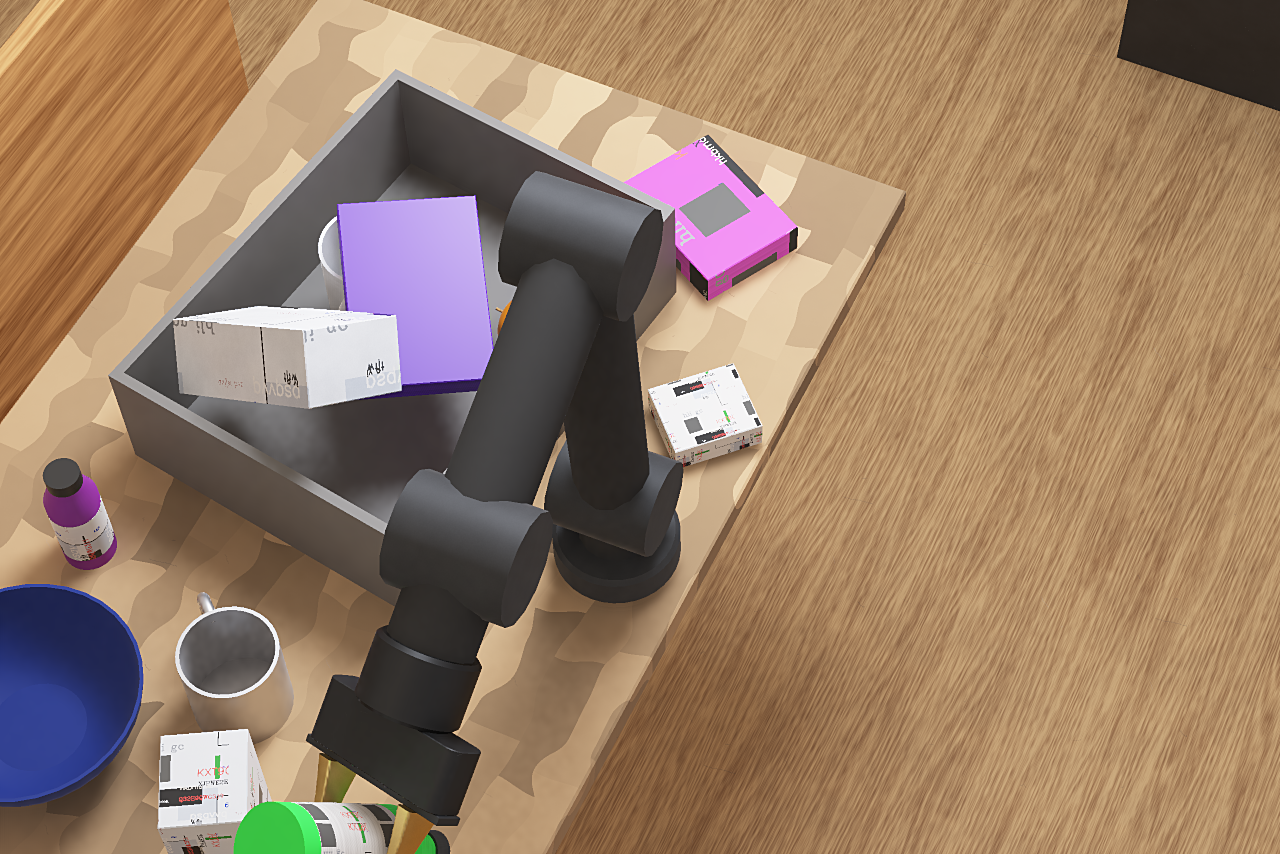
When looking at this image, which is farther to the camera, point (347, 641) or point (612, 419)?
point (347, 641)

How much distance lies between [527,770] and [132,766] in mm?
317

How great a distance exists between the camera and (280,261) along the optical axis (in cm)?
221.5

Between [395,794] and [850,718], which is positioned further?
[850,718]

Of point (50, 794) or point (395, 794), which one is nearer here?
point (395, 794)

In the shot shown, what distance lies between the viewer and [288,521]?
6.819 ft

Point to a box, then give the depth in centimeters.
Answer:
(717,217), 226.2 centimeters

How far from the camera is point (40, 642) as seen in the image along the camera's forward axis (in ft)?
6.715

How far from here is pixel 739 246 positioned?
224.3 cm

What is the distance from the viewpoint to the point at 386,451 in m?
2.164

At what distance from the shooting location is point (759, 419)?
7.037 ft

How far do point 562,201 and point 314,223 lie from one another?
1.956 ft

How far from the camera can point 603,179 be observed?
7.140 ft

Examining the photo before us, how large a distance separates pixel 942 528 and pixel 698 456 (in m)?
0.865

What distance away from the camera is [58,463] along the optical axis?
6.659ft

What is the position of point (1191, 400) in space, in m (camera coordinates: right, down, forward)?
(0.670, -0.032, 3.041)

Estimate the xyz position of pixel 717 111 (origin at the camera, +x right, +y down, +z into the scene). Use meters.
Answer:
(0.103, -0.418, 3.316)

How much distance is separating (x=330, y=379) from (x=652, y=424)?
0.329 m
